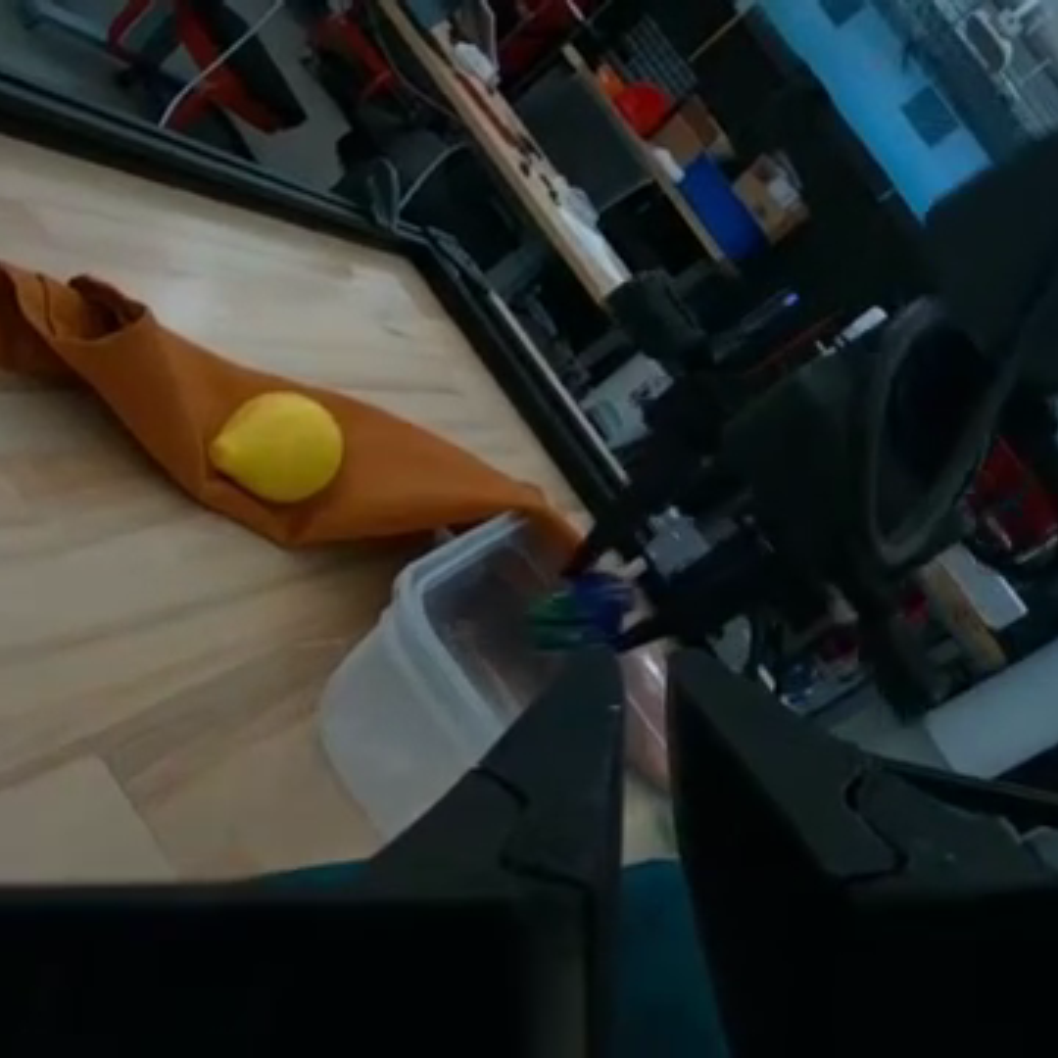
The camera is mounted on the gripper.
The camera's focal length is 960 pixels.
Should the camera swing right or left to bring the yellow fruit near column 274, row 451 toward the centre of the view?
left
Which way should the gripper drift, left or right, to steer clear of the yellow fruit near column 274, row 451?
right
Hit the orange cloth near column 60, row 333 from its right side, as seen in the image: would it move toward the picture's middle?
no
